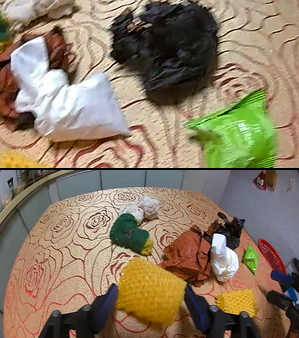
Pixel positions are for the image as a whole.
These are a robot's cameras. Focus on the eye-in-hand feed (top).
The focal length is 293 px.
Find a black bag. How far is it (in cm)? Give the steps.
Pixel: (171, 48)
Endpoints: (153, 2), (176, 84)
Size in the image = sqrt((176 - 153)**2 + (84 - 2)**2) = 85 px
Physical size ~ 5.7 cm
Depth = focal length * physical size / size in the image = 293 * 5.7 / 85 = 19.6 cm
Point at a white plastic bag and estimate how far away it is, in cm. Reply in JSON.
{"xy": [71, 105], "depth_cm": 17.7}
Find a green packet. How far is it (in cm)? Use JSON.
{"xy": [237, 138], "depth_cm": 16.2}
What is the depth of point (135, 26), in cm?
21.4
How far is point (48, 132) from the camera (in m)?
0.18
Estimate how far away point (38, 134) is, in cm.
21.1
